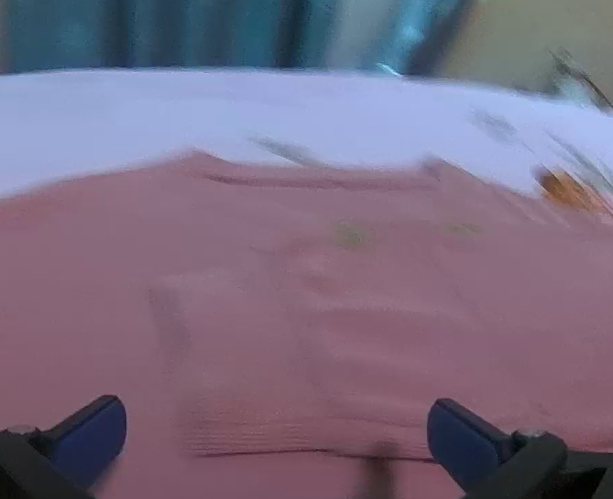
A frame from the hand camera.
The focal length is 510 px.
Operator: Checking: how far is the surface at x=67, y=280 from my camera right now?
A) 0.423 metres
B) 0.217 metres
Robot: B
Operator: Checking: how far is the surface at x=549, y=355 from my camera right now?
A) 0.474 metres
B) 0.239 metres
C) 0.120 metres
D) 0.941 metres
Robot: B
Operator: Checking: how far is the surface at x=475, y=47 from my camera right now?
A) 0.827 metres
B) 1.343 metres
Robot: B
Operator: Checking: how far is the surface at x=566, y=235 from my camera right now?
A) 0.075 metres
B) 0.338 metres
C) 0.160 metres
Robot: B
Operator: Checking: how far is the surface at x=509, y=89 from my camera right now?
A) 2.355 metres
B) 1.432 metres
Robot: B
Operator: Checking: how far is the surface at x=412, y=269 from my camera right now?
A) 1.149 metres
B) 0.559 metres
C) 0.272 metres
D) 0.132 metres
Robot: C
